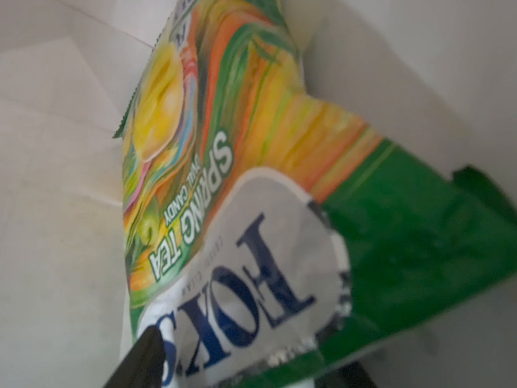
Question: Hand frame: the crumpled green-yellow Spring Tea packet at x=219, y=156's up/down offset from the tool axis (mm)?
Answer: up: 47

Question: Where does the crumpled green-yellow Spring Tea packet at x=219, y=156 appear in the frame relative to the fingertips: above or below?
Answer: above

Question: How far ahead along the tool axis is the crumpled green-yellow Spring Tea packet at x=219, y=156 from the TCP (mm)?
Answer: 22

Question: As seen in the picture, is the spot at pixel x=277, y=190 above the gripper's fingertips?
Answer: yes

